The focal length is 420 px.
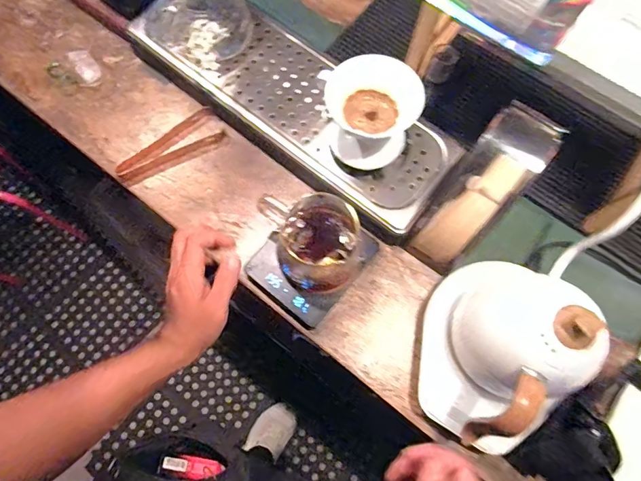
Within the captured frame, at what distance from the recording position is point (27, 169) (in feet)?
4.531

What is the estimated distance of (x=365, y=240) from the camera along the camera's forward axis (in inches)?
23.15

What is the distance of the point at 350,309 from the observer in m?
0.574

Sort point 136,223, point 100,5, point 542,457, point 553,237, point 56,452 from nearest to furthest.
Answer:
point 56,452
point 542,457
point 553,237
point 100,5
point 136,223

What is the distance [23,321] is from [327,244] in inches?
48.77

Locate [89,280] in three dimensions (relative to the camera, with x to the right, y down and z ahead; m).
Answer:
(-0.761, 0.131, 1.368)

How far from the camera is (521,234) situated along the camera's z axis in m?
0.616

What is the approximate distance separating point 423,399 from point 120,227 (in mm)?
1205

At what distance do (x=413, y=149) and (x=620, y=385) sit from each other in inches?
15.55

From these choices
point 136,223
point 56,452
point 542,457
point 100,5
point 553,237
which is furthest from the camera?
point 136,223

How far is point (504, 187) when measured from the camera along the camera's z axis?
0.486m

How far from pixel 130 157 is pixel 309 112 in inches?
10.76

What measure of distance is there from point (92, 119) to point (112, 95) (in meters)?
0.049

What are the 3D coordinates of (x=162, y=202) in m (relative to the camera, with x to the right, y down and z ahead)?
(-0.229, -0.056, 0.604)

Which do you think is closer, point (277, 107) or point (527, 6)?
point (527, 6)

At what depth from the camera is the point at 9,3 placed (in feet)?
2.262

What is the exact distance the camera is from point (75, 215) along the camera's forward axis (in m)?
1.420

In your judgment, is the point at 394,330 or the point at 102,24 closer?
the point at 394,330

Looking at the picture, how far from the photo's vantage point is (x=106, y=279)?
1361 mm

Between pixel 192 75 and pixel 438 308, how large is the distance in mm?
486

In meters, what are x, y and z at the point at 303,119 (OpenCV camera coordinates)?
(-0.025, -0.173, 0.600)

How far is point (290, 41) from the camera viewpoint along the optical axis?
638 millimetres

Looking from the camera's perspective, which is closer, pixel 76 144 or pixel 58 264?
pixel 76 144
